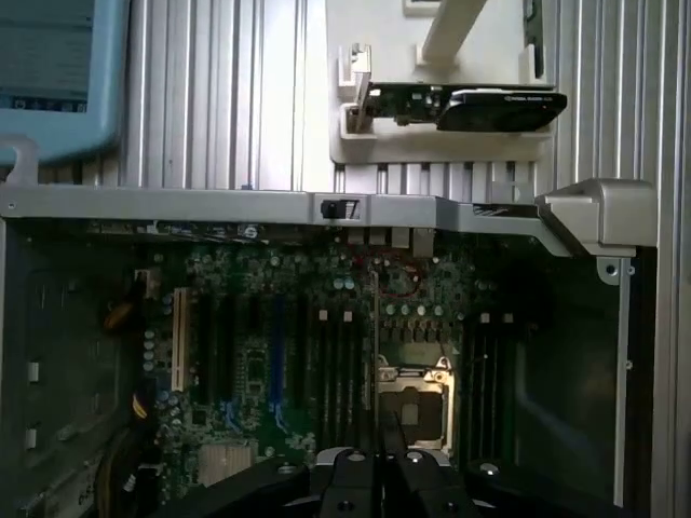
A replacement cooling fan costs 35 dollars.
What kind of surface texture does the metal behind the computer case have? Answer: It has long, straight parallel ridges and grooves.
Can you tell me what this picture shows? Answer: It shows an opened desktop computer with its motherboard visible, a graphics card in a white holder nearby, and a dark gripper at the bottom edge.
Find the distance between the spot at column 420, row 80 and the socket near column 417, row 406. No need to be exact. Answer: ~29 centimeters
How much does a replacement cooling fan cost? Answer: 35 dollars
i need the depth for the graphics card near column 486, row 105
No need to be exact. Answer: ~32 centimeters
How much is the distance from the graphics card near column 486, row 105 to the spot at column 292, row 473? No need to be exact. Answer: ~30 centimeters
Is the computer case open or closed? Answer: Open
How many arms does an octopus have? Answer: Eight arms
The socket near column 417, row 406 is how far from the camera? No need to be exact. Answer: ~37 centimeters
